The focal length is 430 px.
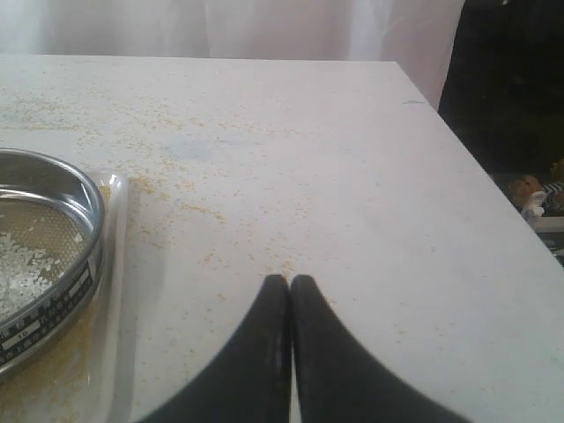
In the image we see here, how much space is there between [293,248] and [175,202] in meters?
0.120

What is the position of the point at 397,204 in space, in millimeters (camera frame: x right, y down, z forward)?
(111, 10, 413)

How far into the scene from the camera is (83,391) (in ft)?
0.828

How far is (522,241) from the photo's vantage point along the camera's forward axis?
15.01 inches

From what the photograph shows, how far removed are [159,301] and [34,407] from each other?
0.093 m

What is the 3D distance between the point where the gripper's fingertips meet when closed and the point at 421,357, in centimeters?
20.1

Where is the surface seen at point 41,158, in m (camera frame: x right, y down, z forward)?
(-0.190, -0.028, 0.349)

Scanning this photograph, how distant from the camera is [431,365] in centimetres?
28.0

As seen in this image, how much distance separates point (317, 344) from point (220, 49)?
711 millimetres

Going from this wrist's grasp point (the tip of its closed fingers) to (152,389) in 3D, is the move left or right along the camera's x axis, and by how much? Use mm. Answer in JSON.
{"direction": "left", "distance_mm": 78}

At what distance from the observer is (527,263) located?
1.180ft

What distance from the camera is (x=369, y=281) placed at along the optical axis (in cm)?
33.4

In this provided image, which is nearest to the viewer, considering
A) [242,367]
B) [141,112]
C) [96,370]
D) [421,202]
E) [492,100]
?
[242,367]

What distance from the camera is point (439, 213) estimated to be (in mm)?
406

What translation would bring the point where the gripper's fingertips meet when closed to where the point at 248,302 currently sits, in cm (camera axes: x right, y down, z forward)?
(-2.5, 4.5, 19.2)

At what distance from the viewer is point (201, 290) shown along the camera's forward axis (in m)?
0.318

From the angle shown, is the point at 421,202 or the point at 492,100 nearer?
the point at 421,202

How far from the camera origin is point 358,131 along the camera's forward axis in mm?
527

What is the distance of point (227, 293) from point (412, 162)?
26.4cm

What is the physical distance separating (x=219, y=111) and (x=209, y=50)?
229 mm

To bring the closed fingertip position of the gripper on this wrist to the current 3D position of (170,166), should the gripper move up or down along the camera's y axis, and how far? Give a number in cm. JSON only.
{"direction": "up", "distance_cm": 6.0}

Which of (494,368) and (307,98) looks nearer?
(494,368)

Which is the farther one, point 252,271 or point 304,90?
point 304,90

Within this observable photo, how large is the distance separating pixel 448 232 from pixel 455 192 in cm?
6.6

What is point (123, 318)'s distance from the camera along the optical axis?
0.295 metres

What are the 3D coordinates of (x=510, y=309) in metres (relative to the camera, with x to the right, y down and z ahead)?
(0.167, 0.085, 0.320)

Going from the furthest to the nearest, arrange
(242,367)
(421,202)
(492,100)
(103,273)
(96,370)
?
(492,100), (421,202), (103,273), (96,370), (242,367)
